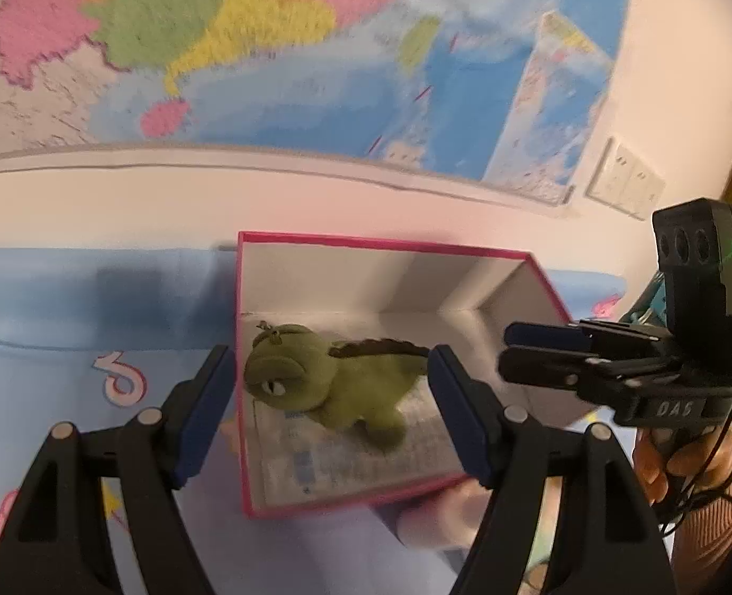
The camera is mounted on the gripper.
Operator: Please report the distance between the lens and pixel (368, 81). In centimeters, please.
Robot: 19.0 cm
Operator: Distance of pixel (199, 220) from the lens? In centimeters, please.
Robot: 23.7 cm
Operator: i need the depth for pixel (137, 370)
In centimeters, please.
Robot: 21.8 cm
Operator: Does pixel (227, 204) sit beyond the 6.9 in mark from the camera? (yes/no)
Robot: yes
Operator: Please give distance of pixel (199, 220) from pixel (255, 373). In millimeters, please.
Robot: 137 mm
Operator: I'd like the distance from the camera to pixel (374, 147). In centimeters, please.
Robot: 23.2 cm
